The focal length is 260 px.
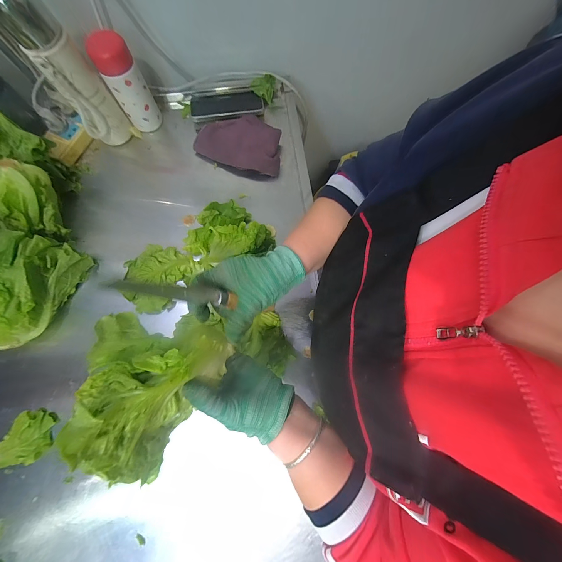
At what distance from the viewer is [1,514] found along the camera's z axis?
40.6 centimetres

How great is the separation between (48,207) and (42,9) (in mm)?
287

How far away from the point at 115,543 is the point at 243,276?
471mm

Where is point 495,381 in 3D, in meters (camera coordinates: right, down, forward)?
(0.126, 0.059, 0.153)

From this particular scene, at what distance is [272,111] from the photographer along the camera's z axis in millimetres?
625

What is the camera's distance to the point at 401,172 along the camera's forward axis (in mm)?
229

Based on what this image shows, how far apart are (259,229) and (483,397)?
1.283 feet

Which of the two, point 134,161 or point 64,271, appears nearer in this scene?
point 64,271

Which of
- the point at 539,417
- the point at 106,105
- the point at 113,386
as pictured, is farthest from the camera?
the point at 106,105

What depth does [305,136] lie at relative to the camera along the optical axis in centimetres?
81.5

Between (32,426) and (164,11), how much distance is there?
2.721 feet

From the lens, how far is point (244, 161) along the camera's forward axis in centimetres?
53.2

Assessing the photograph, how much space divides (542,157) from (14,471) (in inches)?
29.32

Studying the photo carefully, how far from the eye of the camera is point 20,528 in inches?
15.78

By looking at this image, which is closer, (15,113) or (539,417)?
(539,417)

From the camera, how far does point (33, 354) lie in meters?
0.491

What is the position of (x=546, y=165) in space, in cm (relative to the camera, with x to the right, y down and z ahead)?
(15.1, -6.6, 14.8)

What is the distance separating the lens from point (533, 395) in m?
0.122

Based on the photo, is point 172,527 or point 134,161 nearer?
point 172,527

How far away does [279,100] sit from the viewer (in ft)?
2.055

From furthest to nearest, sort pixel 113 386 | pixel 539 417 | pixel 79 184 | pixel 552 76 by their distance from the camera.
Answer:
pixel 79 184
pixel 113 386
pixel 552 76
pixel 539 417

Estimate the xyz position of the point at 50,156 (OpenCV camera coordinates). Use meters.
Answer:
(-0.464, -0.251, 0.522)

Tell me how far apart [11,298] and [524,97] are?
0.646 metres
